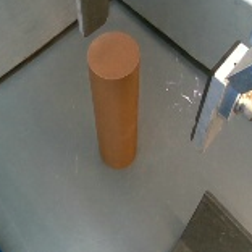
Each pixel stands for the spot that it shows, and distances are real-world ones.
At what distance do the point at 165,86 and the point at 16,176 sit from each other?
0.185m

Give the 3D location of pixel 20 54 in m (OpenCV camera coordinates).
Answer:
(-0.135, -0.069, 0.320)

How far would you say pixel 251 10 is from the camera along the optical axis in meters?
0.282

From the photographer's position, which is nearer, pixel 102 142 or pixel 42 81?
pixel 102 142

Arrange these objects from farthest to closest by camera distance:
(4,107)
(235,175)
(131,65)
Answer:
(4,107), (235,175), (131,65)

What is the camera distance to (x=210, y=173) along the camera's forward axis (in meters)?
0.258

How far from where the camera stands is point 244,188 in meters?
0.250

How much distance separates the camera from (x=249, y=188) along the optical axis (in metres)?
0.250

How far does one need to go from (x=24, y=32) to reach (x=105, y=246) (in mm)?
224

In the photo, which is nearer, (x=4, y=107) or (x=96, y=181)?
(x=96, y=181)

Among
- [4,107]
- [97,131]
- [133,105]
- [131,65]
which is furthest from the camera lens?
[4,107]

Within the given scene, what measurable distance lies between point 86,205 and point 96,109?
2.98 inches

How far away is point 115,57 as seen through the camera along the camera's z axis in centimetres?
19.0

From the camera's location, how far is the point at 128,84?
0.189 meters

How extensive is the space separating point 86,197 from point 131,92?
0.319 ft

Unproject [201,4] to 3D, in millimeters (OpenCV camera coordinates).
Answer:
(93, -113, 311)

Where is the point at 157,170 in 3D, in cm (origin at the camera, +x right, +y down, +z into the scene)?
(3.2, 3.4, 26.0)

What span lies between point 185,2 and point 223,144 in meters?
0.145

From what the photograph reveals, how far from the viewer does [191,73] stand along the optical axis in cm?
32.0

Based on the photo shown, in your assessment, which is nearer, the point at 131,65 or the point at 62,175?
the point at 131,65

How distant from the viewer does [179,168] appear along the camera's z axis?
0.854ft

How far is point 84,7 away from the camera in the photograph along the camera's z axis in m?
0.134

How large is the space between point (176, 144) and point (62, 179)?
0.404 ft
